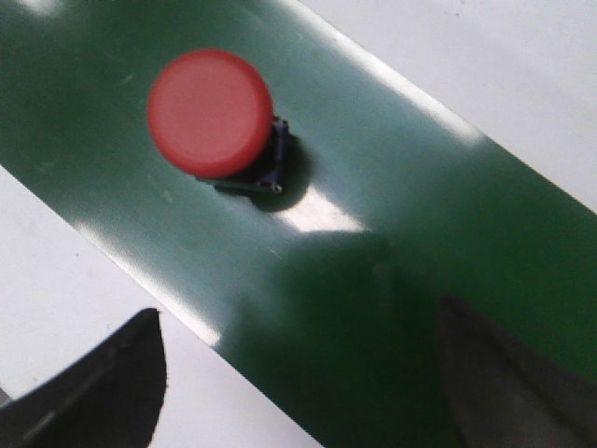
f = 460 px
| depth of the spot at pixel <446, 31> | 0.27 m |
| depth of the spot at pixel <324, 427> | 0.20 m |
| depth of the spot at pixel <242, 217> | 0.21 m |
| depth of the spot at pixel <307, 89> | 0.21 m |
